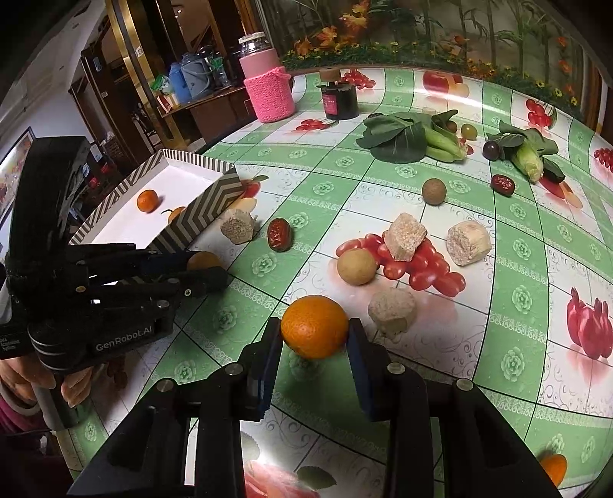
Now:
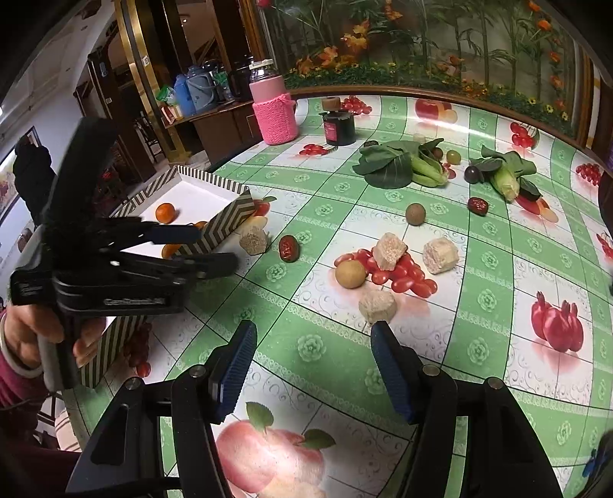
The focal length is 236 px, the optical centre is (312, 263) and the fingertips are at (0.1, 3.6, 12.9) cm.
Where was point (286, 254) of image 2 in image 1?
[275, 242]
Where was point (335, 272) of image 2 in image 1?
[337, 264]
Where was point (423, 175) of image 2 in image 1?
[439, 148]
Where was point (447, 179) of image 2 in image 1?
[465, 154]
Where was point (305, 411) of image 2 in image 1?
[298, 444]
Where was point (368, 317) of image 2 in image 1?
[380, 325]
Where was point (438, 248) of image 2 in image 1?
[468, 234]
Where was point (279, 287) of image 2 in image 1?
[268, 284]
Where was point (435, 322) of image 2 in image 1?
[464, 329]
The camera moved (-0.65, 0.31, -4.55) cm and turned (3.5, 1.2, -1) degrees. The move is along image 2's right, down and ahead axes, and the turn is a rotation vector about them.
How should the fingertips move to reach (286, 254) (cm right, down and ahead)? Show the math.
Same point in image 1: (275, 242)
Lens distortion: small
With the camera's turn undone = (275, 242) rotated by (-3.5, -1.2, 1) degrees = (270, 256)
Parallax in x = 270 - 286 = -16 px
Pixels from centre = 270 - 312 = -42 px
Depth = (focal length · move right - pixels from centre · move ahead) / parallax = (236 · (-0.65) - (-42) · (-4.55)) / (-16) = (-153.4 - 191.1) / (-16) = -344.5 / (-16) = 21.5 cm
Right of the camera = (x - centre x) · depth / focal length = (286 - 312) · 21.5 / 236 = -2.4 cm
Down from the camera = (y - centre y) · depth / focal length = (254 - 263) · 21.5 / 236 = -0.8 cm
From the fingertips = (right, down, depth) - fingertips = (-2.4, -0.8, 21.5) - (0.1, 3.6, 12.9) = (-2.5, -4.4, 8.6) cm
Would closing now pinch that exact spot? no
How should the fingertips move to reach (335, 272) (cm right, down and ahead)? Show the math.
Same point in image 1: (337, 264)
Lens distortion: small
With the camera's turn undone = (337, 264) rotated by (-3.5, -1.2, 1) degrees = (332, 279)
Parallax in y = 279 - 272 = 7 px, too small to triangulate
Depth by eye ≈ 20.0 cm
Right of the camera = (x - centre x) · depth / focal length = (335 - 312) · 20.0 / 236 = 1.9 cm
Down from the camera = (y - centre y) · depth / focal length = (272 - 263) · 20.0 / 236 = 0.8 cm
From the fingertips = (right, down, depth) - fingertips = (1.9, 0.8, 20.0) - (0.1, 3.6, 12.9) = (1.8, -2.8, 7.1) cm
Would closing now pinch that exact spot? no
